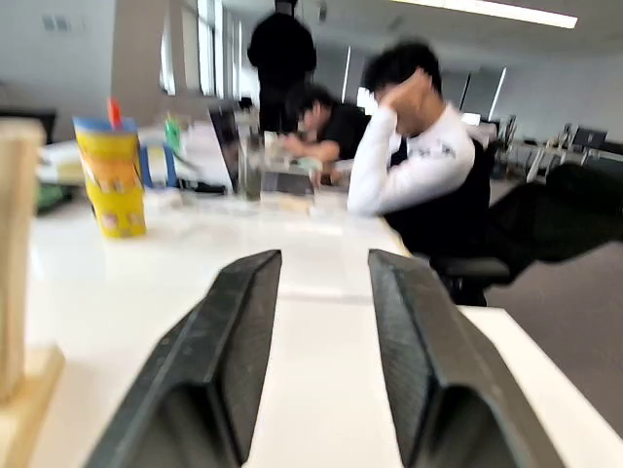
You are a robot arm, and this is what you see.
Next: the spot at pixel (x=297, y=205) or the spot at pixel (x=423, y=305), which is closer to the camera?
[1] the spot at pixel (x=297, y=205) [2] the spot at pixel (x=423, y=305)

2

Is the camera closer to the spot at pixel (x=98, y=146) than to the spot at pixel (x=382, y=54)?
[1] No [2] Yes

2

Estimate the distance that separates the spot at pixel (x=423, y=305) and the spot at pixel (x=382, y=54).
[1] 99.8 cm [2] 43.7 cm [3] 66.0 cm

1

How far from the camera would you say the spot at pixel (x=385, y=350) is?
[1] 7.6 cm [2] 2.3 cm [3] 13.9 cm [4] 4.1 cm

1

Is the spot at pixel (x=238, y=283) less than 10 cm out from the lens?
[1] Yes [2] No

1

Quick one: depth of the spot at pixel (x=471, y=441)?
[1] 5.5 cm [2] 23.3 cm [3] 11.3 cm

1

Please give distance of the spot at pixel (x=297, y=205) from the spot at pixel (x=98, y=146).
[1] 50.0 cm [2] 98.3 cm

1

